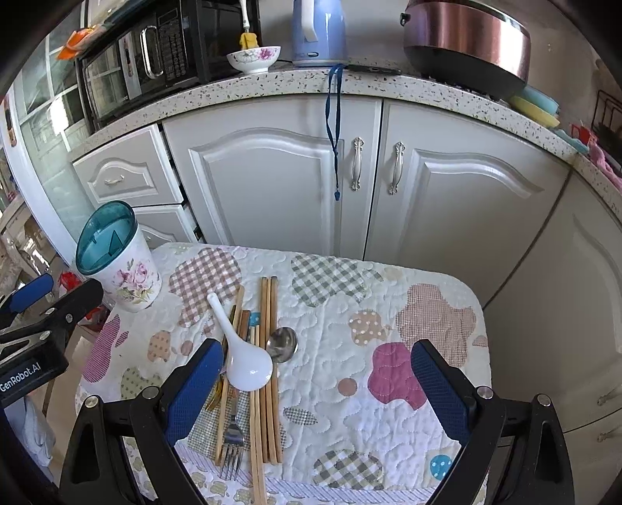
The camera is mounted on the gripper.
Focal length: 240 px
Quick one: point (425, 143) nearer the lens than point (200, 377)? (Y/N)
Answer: N.
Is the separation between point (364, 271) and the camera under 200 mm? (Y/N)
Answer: N.
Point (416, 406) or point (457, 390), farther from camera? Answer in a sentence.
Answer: My answer is point (416, 406).
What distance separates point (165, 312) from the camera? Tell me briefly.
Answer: Somewhere near 306 mm.
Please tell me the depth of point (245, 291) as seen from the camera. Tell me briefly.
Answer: Close to 327 mm.
